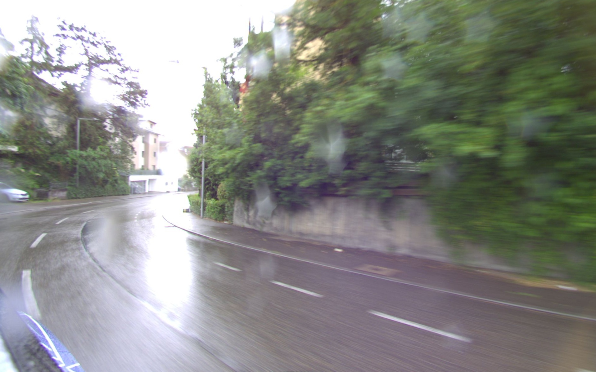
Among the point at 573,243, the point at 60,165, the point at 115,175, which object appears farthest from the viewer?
the point at 115,175

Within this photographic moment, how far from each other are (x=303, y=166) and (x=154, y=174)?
2365 inches

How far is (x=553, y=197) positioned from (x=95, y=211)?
20.6 meters

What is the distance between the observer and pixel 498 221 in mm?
5574

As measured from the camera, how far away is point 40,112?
30191 mm

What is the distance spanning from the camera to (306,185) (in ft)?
31.5

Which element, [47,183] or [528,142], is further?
[47,183]

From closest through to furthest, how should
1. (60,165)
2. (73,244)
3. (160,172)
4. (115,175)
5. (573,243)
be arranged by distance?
(573,243) < (73,244) < (60,165) < (115,175) < (160,172)

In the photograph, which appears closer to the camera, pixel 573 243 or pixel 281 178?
pixel 573 243

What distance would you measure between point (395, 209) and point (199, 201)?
45.2 feet

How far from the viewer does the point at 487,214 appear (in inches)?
224

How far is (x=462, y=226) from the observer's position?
20.2 feet

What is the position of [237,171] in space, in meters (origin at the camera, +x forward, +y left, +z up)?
(11.56, 2.07, 0.49)

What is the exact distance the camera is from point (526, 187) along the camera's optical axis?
5.37m

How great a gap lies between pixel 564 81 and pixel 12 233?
1391 cm

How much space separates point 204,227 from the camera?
1175 cm

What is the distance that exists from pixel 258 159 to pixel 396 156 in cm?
482

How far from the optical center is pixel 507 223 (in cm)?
553

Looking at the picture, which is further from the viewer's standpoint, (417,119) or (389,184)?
(389,184)

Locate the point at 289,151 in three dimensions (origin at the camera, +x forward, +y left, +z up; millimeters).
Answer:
(9559, 121, 1007)

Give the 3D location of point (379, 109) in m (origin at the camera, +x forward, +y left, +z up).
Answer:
(6.14, -1.70, 1.46)

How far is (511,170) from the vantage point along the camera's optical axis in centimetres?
521

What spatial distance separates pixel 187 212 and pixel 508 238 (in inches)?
636
